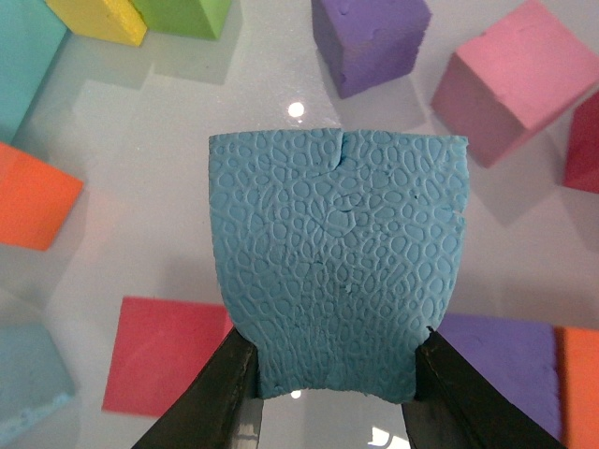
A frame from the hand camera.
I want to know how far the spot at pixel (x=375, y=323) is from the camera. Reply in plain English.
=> From where the picture was taken, the spot at pixel (x=375, y=323) is about 3.2 inches away.
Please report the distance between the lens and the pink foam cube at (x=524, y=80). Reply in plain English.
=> The camera is separated from the pink foam cube at (x=524, y=80) by 8.0 inches.
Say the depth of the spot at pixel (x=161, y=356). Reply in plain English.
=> In camera coordinates, the spot at pixel (x=161, y=356) has a depth of 7.4 inches.
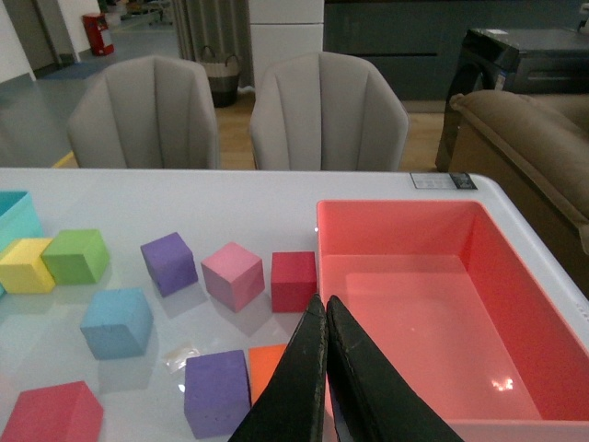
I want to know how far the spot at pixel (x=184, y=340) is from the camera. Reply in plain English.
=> From where the picture was taken, the spot at pixel (x=184, y=340) is about 18.8 inches away.
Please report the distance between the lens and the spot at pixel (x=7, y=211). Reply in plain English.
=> The camera is separated from the spot at pixel (x=7, y=211) by 21.4 inches.
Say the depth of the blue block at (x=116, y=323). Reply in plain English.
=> In camera coordinates, the blue block at (x=116, y=323) has a depth of 16.5 inches.
